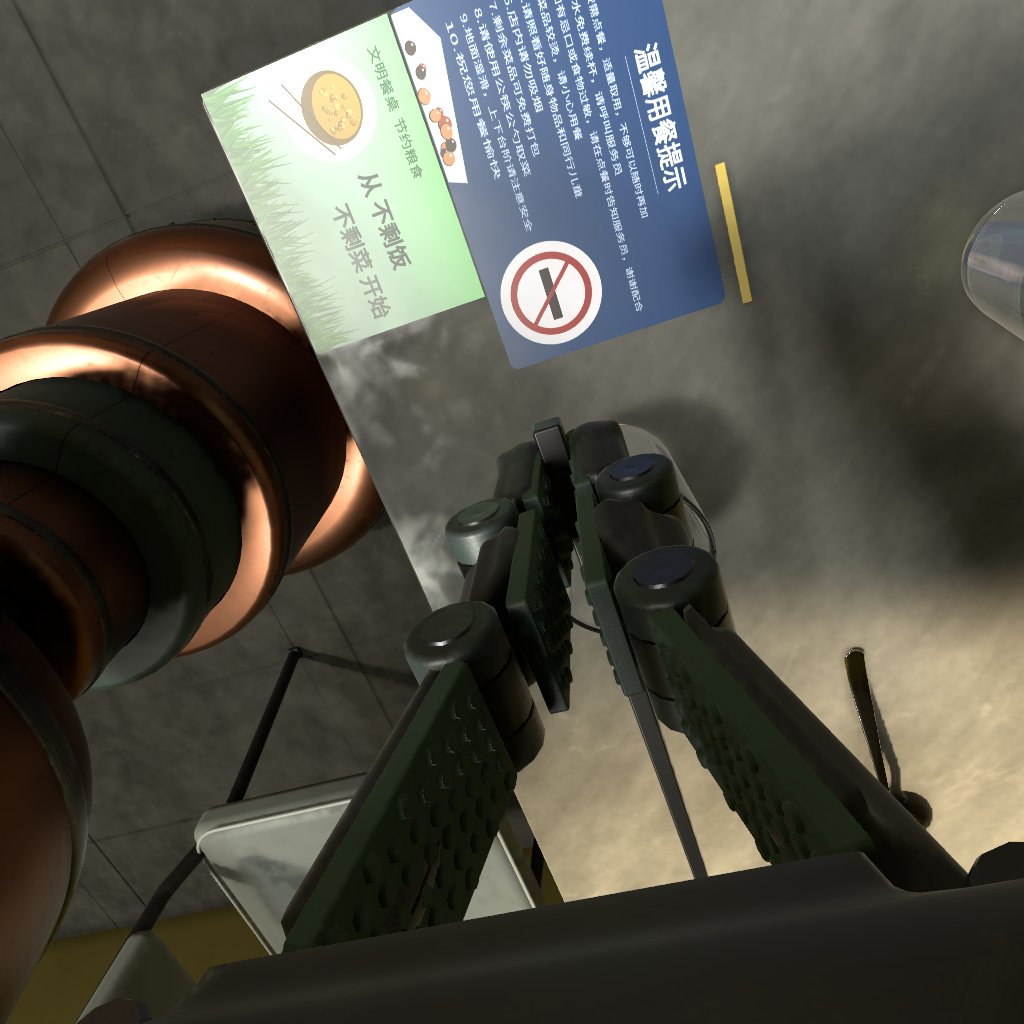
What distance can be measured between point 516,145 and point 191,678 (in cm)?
137.7

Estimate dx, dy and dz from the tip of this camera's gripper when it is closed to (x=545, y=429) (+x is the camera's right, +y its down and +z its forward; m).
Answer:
(-0.006, -0.018, -0.005)

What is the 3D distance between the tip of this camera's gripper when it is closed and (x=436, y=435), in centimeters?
24.5

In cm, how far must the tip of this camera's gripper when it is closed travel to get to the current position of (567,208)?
23.2

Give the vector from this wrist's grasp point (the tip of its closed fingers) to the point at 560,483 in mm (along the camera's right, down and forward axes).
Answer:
(-2, -6, 1)

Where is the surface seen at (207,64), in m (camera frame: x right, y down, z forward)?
(-0.412, -0.605, 0.990)

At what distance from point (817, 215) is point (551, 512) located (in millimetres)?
269

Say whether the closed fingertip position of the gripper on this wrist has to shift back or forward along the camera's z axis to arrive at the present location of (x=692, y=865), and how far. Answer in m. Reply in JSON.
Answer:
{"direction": "forward", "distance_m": 0.057}

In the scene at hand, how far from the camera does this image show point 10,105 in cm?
102.5

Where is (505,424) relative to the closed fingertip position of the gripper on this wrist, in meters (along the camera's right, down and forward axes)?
(-0.017, -0.047, 0.230)

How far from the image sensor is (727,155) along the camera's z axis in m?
0.338

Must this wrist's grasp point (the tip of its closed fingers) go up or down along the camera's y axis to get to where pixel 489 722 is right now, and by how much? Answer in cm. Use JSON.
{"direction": "down", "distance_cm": 3.3}

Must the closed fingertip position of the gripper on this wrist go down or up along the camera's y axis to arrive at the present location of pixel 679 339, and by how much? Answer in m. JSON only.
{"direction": "up", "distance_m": 0.087}

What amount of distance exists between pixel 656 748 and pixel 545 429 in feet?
0.328

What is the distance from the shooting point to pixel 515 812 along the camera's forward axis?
61.56 inches

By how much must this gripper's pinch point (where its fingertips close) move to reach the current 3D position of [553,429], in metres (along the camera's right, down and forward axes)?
(-0.004, -0.018, -0.005)

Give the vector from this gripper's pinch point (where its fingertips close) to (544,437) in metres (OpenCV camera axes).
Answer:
(-0.006, -0.016, -0.004)

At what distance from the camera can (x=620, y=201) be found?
1.142ft

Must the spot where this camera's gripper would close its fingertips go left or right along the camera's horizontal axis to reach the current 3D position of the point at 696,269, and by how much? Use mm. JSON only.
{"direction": "right", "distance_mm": 77}

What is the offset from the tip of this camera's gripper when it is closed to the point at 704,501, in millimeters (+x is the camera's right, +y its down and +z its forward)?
(95, -5, 243)
